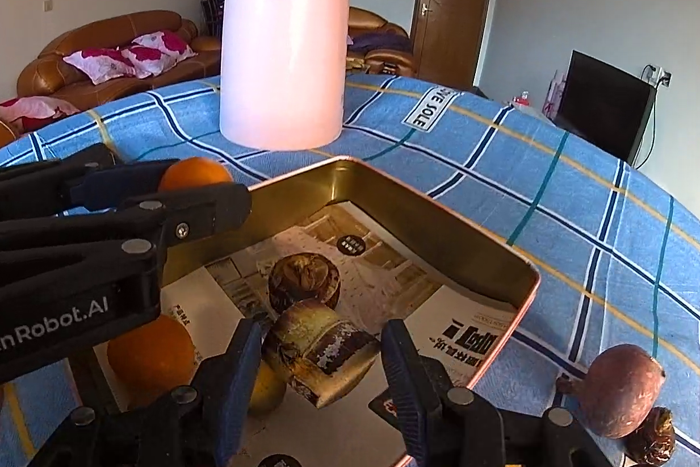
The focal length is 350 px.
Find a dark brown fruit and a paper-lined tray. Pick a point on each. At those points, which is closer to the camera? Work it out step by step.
Dark brown fruit: at (305, 282), depth ≈ 17.1 cm
Paper-lined tray: at (434, 211), depth ≈ 19.6 cm
Depths: 17.1 < 19.6
Closer: dark brown fruit
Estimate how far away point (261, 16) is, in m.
0.261
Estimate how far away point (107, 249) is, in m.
0.066
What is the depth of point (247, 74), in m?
0.301
